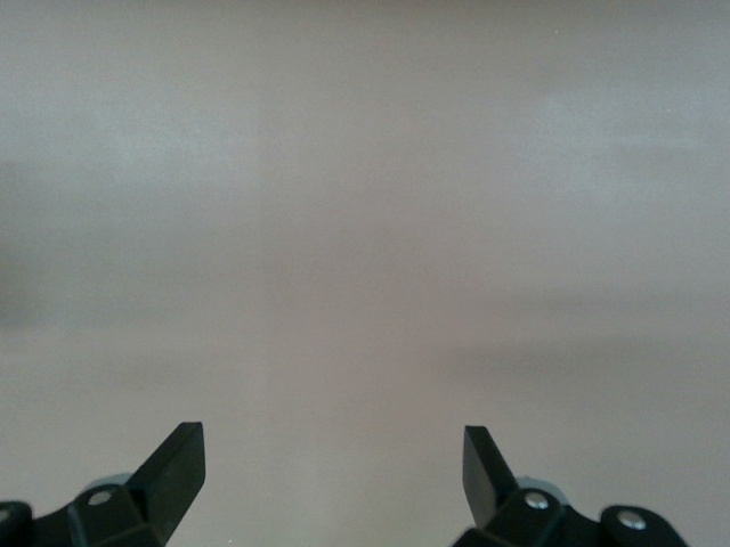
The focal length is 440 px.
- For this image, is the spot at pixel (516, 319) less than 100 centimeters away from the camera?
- yes
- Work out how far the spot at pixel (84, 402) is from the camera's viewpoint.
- 59.2 centimeters
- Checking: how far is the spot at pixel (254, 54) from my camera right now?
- 52.3 centimeters
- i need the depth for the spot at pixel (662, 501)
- 62.0 centimeters
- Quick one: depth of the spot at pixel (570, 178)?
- 54.8 centimeters
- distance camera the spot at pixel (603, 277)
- 56.8 centimeters
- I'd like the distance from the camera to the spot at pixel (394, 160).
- 54.4 centimeters
